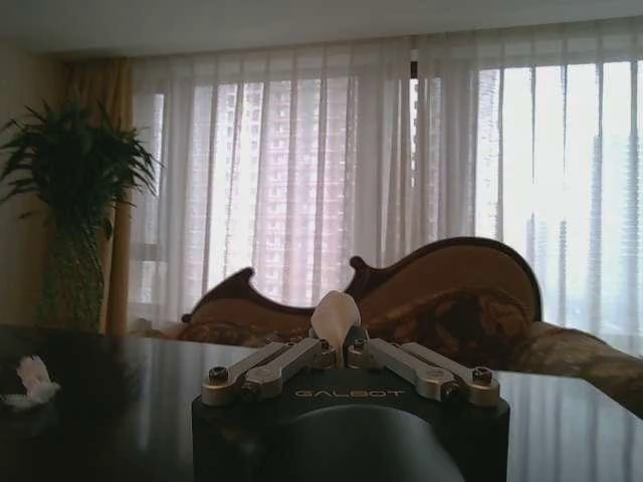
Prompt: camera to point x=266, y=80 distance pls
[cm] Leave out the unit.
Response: 263.6

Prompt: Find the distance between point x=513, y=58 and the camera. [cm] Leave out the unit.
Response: 234.4

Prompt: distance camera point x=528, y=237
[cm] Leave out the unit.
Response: 226.8

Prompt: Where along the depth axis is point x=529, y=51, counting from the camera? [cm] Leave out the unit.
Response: 232.7

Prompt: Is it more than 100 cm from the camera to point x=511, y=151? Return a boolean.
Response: true

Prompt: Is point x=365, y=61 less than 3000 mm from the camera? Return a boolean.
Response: true

